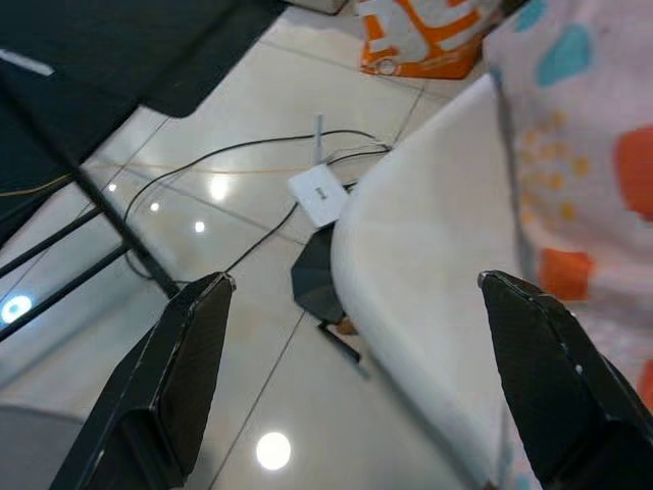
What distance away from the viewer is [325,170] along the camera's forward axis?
979 millimetres

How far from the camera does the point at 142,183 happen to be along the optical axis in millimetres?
993

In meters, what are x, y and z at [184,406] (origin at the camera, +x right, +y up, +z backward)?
(-0.028, -0.030, -0.077)

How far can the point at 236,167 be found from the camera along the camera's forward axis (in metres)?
1.01

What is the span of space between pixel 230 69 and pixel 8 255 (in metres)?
0.73

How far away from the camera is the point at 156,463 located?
0.234ft

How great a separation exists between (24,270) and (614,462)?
3.499 feet

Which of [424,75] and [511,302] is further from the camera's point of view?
[424,75]

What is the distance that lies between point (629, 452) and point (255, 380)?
30.12 inches

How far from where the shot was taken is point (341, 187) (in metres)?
0.94

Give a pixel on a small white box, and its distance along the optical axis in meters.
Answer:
(318, 195), 0.930 meters

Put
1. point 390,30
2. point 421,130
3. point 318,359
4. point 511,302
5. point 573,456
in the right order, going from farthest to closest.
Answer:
point 390,30, point 318,359, point 421,130, point 511,302, point 573,456

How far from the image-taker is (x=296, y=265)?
872 millimetres

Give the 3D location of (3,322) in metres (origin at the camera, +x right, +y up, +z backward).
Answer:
(-0.655, -0.154, -0.823)

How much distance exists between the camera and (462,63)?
3.382 ft

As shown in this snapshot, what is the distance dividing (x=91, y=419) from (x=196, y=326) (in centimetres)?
2.5

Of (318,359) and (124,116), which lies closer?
(318,359)

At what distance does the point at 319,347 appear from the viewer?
0.80 m
